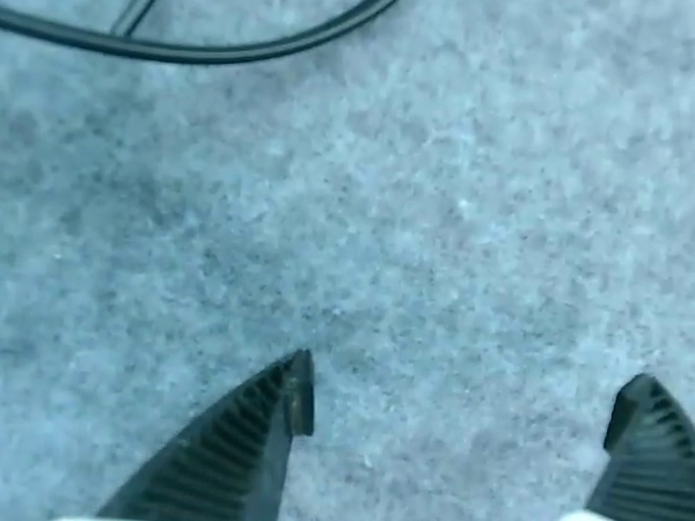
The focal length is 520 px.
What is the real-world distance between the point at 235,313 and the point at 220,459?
0.034 meters

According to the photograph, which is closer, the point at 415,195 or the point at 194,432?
the point at 194,432

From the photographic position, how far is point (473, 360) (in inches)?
4.82

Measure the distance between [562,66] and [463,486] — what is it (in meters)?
0.103

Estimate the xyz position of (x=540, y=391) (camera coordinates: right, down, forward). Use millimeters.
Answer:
(46, 32, 124)

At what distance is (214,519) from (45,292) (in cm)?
6.2

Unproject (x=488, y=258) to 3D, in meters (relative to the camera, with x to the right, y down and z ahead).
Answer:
(0.033, 0.000, 0.123)

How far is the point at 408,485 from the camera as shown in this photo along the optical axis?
0.121 m

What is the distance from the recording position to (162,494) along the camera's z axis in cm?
8.1

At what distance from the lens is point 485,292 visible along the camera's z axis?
0.123 m

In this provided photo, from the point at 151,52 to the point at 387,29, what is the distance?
5.1 centimetres

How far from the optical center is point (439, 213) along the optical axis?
0.121 metres

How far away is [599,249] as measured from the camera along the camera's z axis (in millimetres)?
126

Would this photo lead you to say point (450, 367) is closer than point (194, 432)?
No

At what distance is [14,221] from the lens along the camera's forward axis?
0.359ft

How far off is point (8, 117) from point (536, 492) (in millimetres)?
144

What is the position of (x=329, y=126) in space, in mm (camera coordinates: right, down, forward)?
(-4, -30, 118)

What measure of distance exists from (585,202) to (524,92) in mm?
30

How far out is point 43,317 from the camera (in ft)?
0.362

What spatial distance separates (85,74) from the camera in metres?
0.111

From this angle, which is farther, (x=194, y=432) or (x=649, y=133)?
(x=649, y=133)
